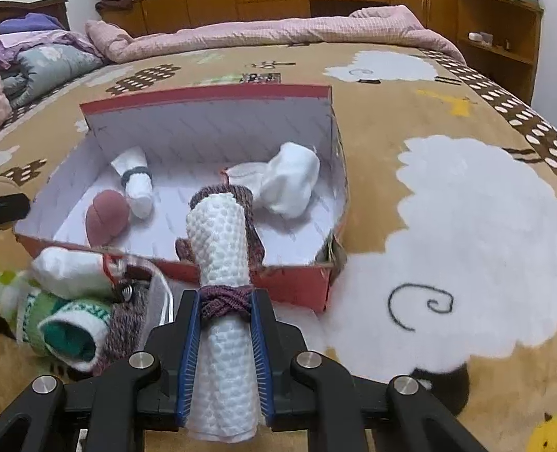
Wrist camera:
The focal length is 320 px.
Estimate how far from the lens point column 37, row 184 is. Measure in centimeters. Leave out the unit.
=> 34.5
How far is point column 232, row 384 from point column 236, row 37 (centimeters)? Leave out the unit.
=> 114.4
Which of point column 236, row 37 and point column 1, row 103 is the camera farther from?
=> point column 236, row 37
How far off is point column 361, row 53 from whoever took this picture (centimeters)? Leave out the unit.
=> 78.8
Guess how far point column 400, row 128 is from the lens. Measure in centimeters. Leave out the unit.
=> 40.4
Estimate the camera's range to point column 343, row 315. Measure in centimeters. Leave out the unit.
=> 20.6
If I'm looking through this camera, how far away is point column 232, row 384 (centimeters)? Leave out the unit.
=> 10.5
